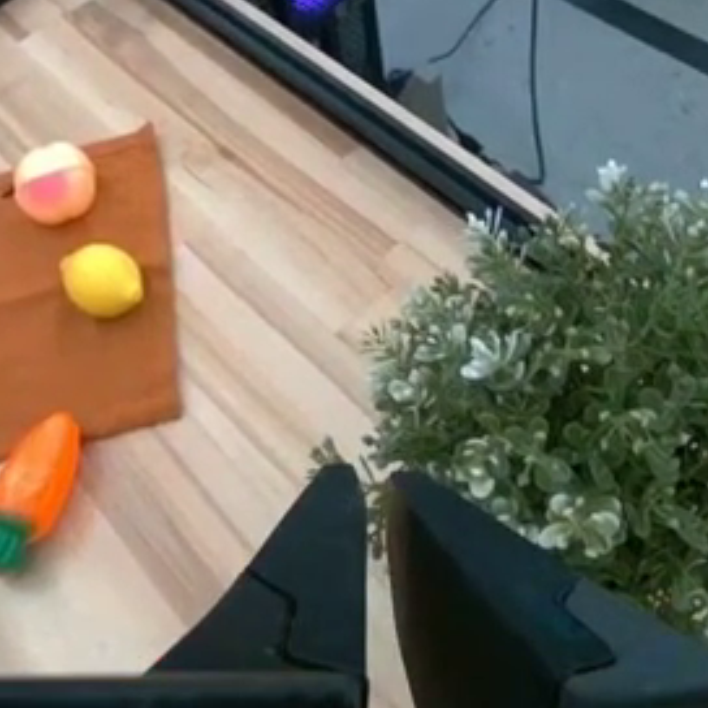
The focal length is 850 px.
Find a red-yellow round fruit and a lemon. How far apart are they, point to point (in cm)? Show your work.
Red-yellow round fruit: at (53, 170), depth ≈ 54.8 cm
Lemon: at (100, 266), depth ≈ 50.5 cm
Gap in the image plane ≈ 7.8 cm
Depth gap = 54.8 − 50.5 = 4.3 cm
Total distance = √(gap in the image plane² + depth gap²) = √(7.8² + 4.3²) = 8.9 cm
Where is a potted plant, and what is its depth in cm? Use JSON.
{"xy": [636, 381], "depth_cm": 24.3}
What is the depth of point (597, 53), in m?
1.65
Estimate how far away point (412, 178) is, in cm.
54.2
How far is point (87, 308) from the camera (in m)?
0.51
